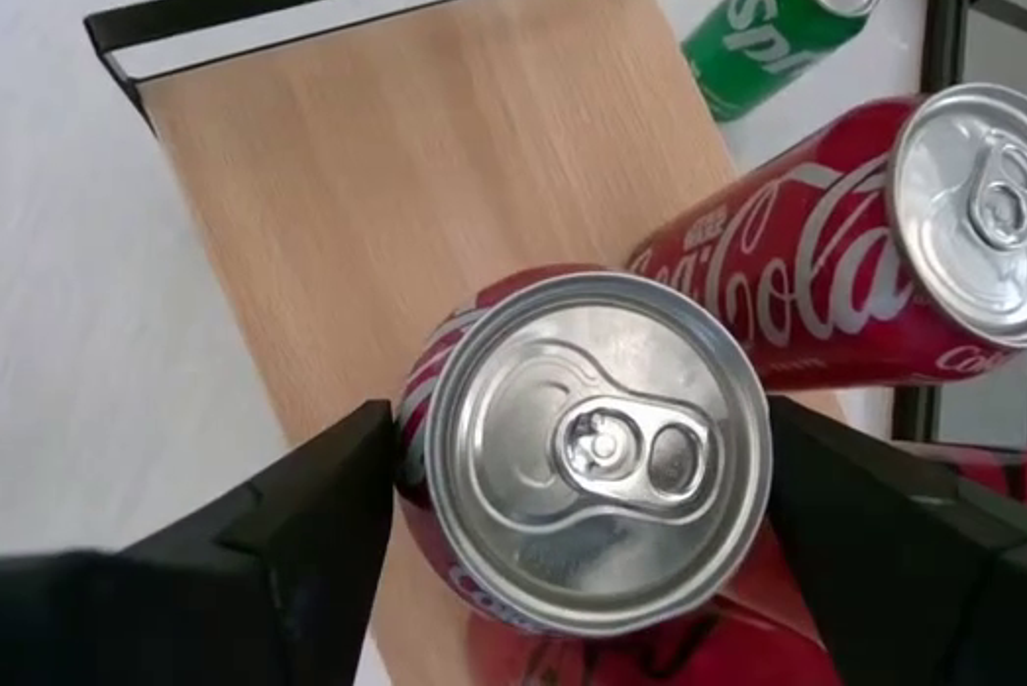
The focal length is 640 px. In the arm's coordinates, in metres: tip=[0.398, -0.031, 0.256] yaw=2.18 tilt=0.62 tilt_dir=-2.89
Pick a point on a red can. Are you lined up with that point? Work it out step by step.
Red can: pixel (588, 453)
Spot straight below the gripper: (573, 440)
Gap right in the image ≈ 0.000 m
Gap up in the image ≈ -0.002 m
Image right, in the arm's axes = (cos(yaw), sin(yaw)) = (cos(2.18), sin(2.18)) = (-0.572, 0.820)
Image up, in the arm's axes = (-sin(yaw), cos(yaw)) = (-0.820, -0.572)
Move = gap right × image right + gap up × image up = 0.000 × (-0.572, 0.820) + (-0.002) × (-0.820, -0.572) = (0.002, 0.001) m
New position = tip + move = (0.398, -0.031) + (0.002, 0.001) = (0.400, -0.030) m
Distance to move = √(0.002² + 0.001²) = 0.002 m
Lined up (within 0.02 m)? 0.002 < 0.02, so yes
